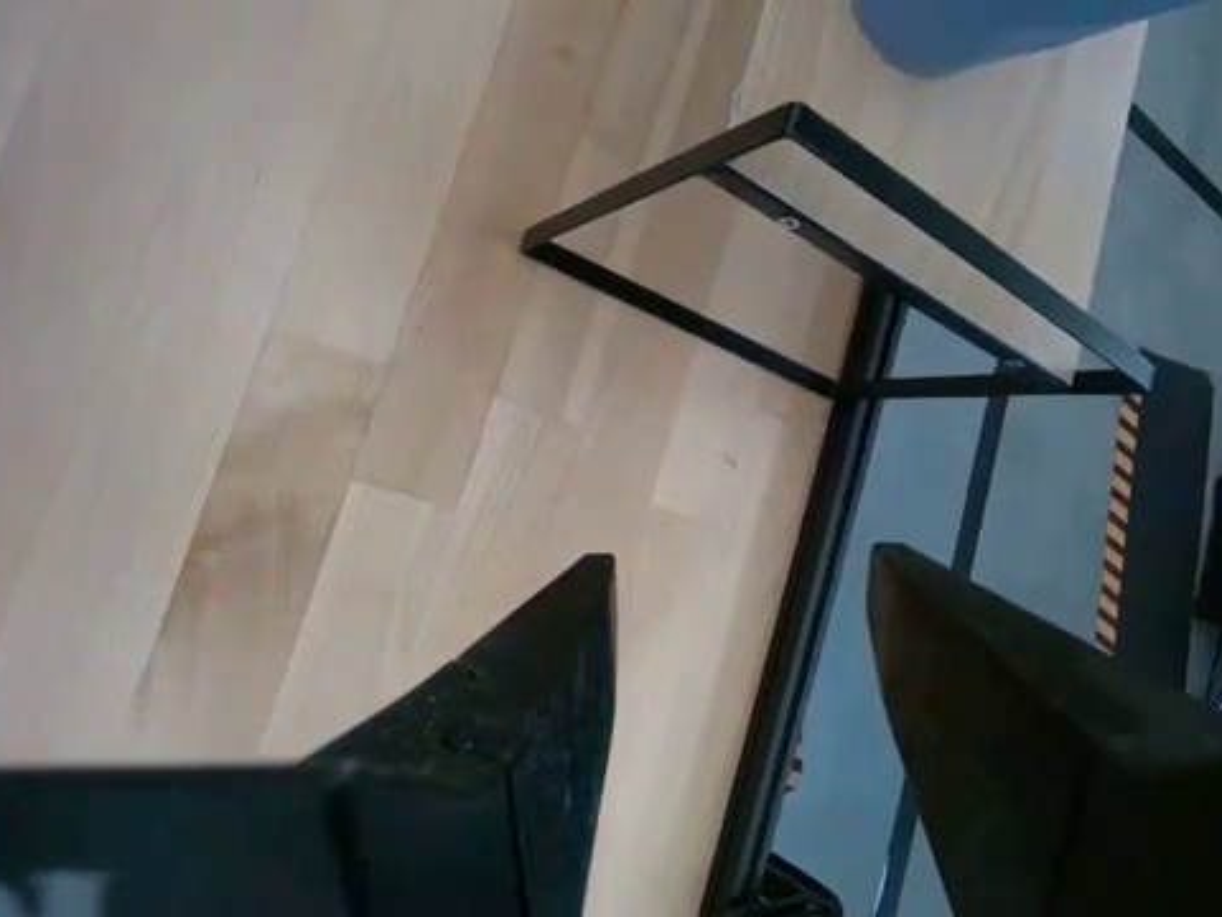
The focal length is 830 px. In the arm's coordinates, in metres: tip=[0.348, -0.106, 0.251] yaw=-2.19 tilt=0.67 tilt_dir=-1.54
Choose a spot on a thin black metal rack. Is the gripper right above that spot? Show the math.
Thin black metal rack: at (866, 385)
Spot straight below the gripper: (330, 513)
Offset right in the picture ≈ 0.280 m
Offset up in the picture ≈ 0.067 m
Picture right, in the arm's axes = (cos(yaw), sin(yaw)) = (cos(-2.19), sin(-2.19)) = (-0.580, -0.814)
Picture up, in the arm's axes = (-sin(yaw), cos(yaw)) = (0.814, -0.580)
Move = offset right × picture right + offset up × picture up = 0.280 × (-0.580, -0.814) + 0.067 × (0.814, -0.580) = (-0.108, -0.267) m
New position = tip + move = (0.348, -0.106) + (-0.108, -0.267) = (0.240, -0.373) m
Distance to move = √((-0.108)² + (-0.267)²) = 0.288 m
Lined up (within 0.02 m)? 0.288 ≥ 0.02, so no
